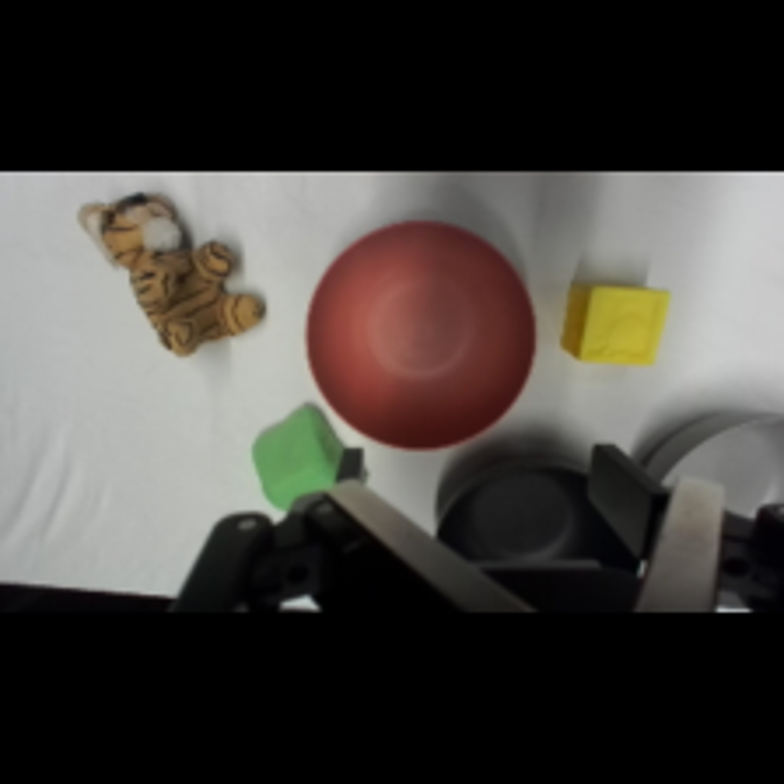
Q1. How wide is the bowl at <421, 334> from the gripper's point of view in cm?
A1. 17.6 cm

Q2. For this photo, is the tiger at <173, 271> or the table at <106, 456> closer to the camera?
A2. the tiger

Q3. I want to know how far the bowl at <421, 334> is from the camera. Report lengths in cm.
A3. 37.3 cm

Q4. Work out how far the cube at <617, 323> is from the camera's viewpoint. Report lengths in cm.
A4. 31.8 cm

